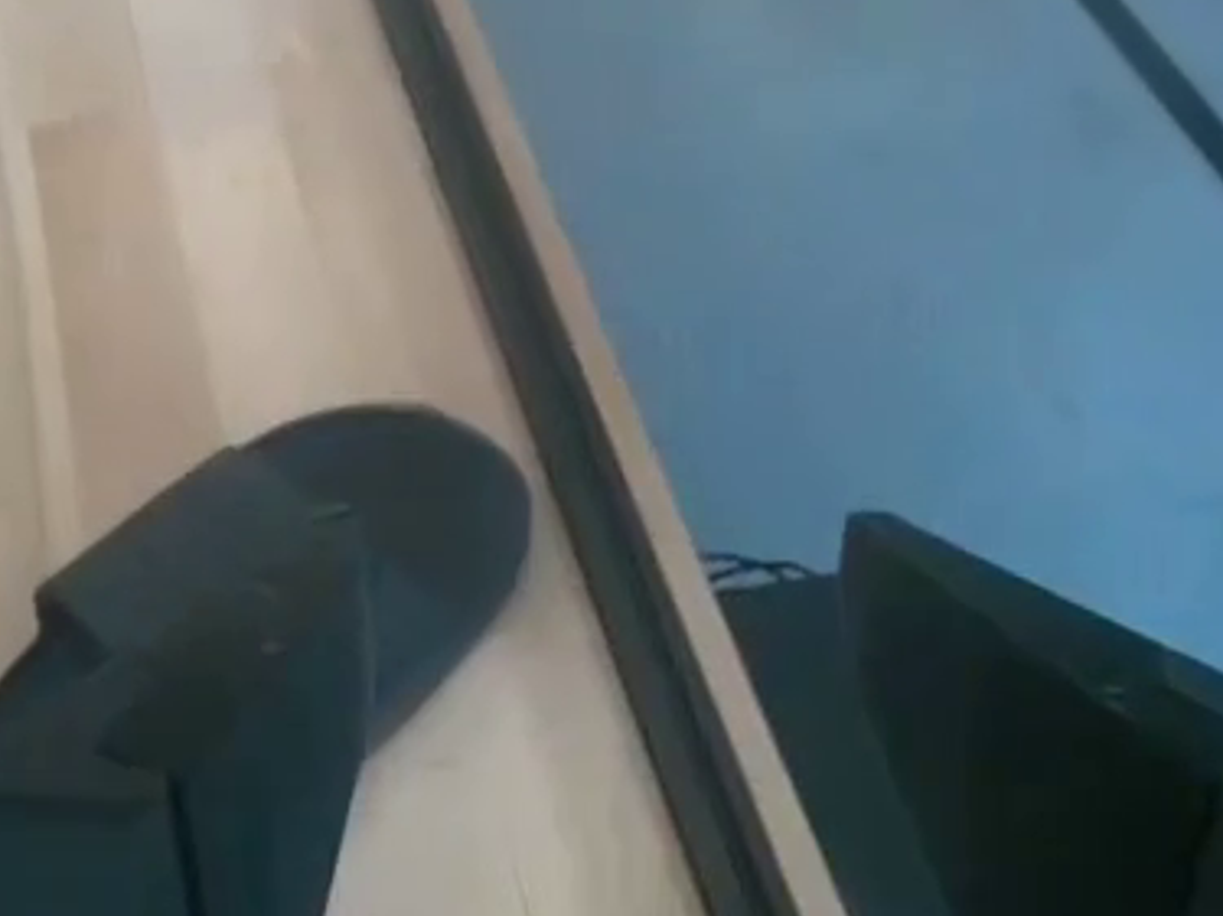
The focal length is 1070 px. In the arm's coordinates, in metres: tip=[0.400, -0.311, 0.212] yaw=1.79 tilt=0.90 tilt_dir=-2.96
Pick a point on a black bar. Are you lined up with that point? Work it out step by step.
Black bar: at (732, 865)
Where the gripper would land if it went straight down: (492, 871)
Error right in the picture ≈ 0.066 m
Error up in the picture ≈ 0.001 m
Picture right, in the arm's axes = (cos(yaw), sin(yaw)) = (cos(1.79), sin(1.79)) = (-0.217, 0.976)
Picture up, in the arm's axes = (-sin(yaw), cos(yaw)) = (-0.976, -0.217)
Move = error right · picture right + error up · picture up = 0.066 · (-0.217, 0.976) + 0.001 · (-0.976, -0.217) = (-0.015, 0.064) m
Target = tip + move = (0.400, -0.311) + (-0.015, 0.064) = (0.385, -0.247) m
Length of the move = √((-0.015)² + 0.064²) = 0.066 m
Lined up (within 0.02 m)? 0.066 ≥ 0.02, so no
